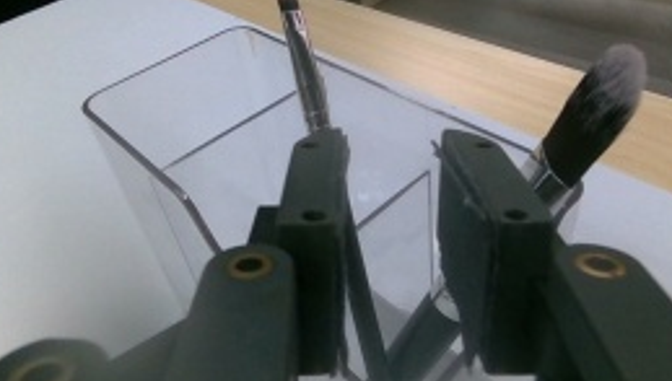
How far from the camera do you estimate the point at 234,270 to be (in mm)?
70

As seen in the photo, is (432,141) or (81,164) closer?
(432,141)

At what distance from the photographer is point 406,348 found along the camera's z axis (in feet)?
0.448

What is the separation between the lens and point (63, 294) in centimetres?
24.5

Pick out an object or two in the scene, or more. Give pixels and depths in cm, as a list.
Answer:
- thin brush (304, 76): 10.4 cm
- thicker brush (587, 117): 9.9 cm

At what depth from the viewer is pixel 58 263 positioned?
25.9 cm

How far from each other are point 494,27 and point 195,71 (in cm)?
171.2

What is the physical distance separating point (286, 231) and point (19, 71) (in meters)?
0.408

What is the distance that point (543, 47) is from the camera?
1.608m

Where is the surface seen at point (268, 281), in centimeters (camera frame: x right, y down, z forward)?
(-0.8, 1.1, 6.8)

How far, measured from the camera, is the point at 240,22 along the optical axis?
41.9 cm

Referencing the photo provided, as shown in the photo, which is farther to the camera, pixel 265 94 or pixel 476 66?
pixel 476 66

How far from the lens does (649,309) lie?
0.062 metres

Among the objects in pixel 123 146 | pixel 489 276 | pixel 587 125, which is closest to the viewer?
pixel 489 276

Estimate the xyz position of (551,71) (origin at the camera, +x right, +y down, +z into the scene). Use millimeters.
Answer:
(142, -79, 363)

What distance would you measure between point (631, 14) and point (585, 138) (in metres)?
1.824

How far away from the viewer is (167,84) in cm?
17.8
